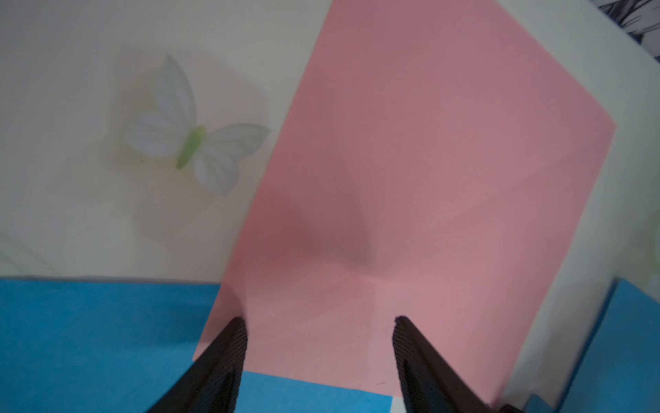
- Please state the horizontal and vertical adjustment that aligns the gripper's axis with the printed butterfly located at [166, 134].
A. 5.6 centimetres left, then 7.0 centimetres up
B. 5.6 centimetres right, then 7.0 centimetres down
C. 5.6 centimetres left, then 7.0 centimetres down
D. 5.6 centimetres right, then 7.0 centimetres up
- A
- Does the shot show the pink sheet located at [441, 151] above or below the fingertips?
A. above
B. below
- A
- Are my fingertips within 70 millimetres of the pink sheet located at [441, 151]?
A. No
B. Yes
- A
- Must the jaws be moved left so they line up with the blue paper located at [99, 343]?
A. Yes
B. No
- A
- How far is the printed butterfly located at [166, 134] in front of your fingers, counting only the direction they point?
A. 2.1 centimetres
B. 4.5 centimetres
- A
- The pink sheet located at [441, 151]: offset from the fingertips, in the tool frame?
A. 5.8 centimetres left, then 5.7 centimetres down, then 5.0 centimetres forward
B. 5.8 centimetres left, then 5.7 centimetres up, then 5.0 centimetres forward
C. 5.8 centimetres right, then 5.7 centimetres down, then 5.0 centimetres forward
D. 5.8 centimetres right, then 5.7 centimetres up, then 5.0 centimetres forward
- D
